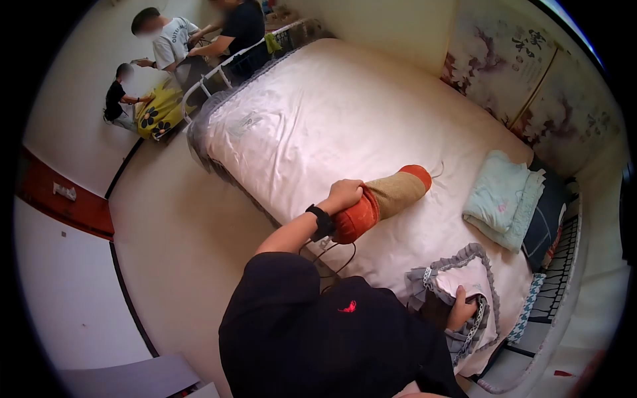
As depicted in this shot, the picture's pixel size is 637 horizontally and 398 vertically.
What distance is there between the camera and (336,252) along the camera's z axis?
80.8 cm

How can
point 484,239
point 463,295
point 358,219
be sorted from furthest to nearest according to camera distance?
point 484,239
point 358,219
point 463,295

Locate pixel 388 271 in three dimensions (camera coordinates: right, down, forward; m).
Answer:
(0.248, 0.228, 0.745)

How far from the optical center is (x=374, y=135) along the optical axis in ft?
3.260

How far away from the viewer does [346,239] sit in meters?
0.529

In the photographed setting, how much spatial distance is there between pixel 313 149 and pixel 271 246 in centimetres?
68.8

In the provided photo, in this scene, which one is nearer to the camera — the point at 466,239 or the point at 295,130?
the point at 466,239

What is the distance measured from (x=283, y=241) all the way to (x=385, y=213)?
32.0 cm

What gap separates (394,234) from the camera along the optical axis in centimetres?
79.9

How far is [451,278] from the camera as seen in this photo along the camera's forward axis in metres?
0.401

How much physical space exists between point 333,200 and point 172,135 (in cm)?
275.8

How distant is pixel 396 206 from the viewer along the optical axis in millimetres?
597

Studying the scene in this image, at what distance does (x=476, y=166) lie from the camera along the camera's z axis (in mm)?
872

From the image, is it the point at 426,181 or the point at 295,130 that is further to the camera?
the point at 295,130

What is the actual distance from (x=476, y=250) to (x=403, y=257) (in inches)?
13.83

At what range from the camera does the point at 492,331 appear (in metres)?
0.499

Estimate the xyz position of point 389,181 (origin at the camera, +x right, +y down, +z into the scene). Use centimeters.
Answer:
(19.5, -9.6, 59.4)

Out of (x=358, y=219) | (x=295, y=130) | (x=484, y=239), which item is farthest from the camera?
(x=295, y=130)

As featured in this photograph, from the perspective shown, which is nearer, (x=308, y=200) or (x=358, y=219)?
(x=358, y=219)

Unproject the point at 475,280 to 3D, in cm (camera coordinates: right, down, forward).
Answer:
(56.3, 25.1, 58.1)

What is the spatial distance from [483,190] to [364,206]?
0.653 metres

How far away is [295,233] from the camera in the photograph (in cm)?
43.7

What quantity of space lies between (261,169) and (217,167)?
0.549 metres
